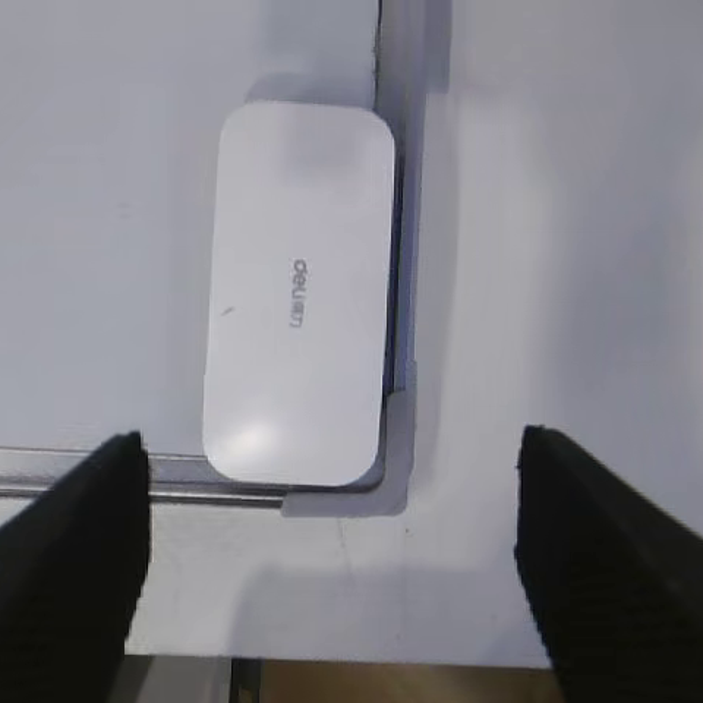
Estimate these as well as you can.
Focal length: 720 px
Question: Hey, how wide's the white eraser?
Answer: ~60 millimetres

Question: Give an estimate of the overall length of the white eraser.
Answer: ~134 millimetres

